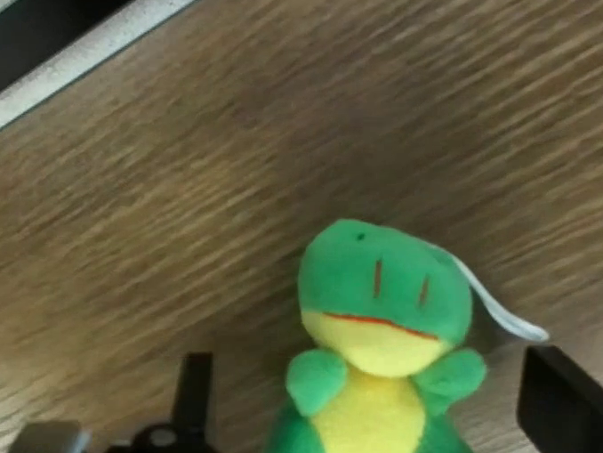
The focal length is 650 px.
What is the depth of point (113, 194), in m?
0.160
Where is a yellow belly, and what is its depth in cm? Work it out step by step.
Location: (372, 420)
Edge pixels: (310, 419), (424, 421)
Apparent size = sqrt((424 - 310)^2 + (421 - 419)^2) = 114 px
Actual size ≈ 2.7 cm
Depth = focal length * actual size / apparent size = 650 * 2.7 / 114 = 15.4 cm
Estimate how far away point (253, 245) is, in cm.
16.3
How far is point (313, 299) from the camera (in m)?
0.151
